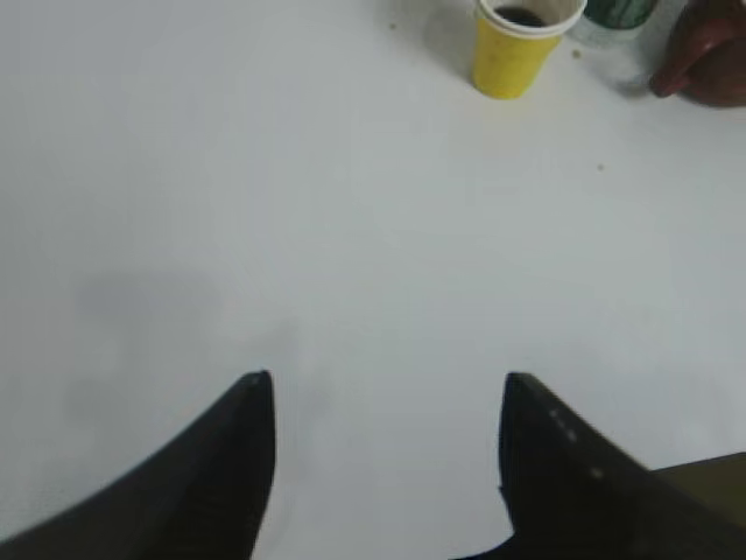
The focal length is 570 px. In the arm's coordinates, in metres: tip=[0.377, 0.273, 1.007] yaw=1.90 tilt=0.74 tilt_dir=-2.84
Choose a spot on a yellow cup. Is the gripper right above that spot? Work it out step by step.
Yellow cup: at (514, 49)
Going straight down, the gripper lands at: (364, 460)
Offset right in the picture ≈ 0.093 m
Offset up in the picture ≈ 0.255 m
Picture right, in the arm's axes = (cos(yaw), sin(yaw)) = (cos(1.90), sin(1.90)) = (-0.323, 0.946)
Picture up, in the arm's axes = (-sin(yaw), cos(yaw)) = (-0.946, -0.323)
Move = offset right · picture right + offset up · picture up = 0.093 · (-0.323, 0.946) + 0.255 · (-0.946, -0.323) = (-0.271, 0.006) m
New position = tip + move = (0.377, 0.273) + (-0.271, 0.006) = (0.106, 0.279) m
Distance to move = √((-0.271)² + 0.006²) = 0.271 m
Lined up (within 0.02 m)? 0.271 ≥ 0.02, so no
